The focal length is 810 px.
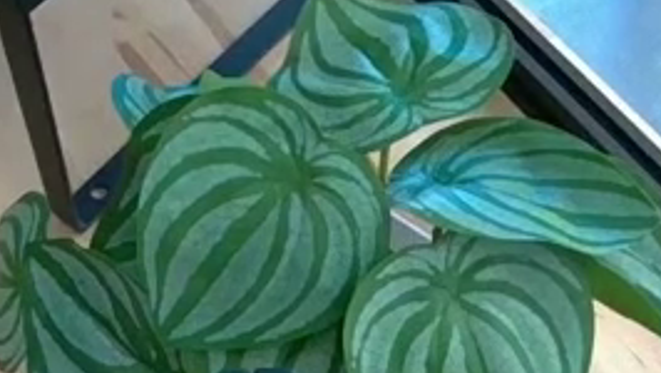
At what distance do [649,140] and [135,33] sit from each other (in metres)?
0.228

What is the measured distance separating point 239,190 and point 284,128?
17 mm

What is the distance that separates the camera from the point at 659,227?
188 mm

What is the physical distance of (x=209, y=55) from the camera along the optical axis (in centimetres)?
38.0

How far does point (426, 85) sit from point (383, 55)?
0.051ft

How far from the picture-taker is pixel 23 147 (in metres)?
0.337

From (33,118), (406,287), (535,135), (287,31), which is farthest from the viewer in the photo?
(287,31)

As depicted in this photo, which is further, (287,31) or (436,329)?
(287,31)

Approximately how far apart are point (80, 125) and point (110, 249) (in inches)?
5.23

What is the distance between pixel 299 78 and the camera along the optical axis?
0.672 feet

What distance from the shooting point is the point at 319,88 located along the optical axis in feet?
0.651

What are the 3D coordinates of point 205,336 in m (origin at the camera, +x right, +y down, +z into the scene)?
(-0.029, 0.034, 0.182)

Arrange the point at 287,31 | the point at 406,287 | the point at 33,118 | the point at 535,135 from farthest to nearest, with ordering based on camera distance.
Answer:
the point at 287,31 → the point at 33,118 → the point at 535,135 → the point at 406,287

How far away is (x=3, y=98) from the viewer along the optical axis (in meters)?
0.350

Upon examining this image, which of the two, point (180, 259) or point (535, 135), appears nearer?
point (180, 259)

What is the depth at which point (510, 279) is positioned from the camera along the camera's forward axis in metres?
0.183

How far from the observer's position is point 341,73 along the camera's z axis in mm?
200

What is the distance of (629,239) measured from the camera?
18.4 cm

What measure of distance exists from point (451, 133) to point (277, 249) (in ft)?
0.163

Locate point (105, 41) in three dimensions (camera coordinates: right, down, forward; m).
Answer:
(-0.107, -0.069, 0.377)

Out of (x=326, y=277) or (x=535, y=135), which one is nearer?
(x=326, y=277)

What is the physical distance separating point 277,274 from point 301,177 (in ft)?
0.072

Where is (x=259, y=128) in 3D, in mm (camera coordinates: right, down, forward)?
(-16, -13, 181)
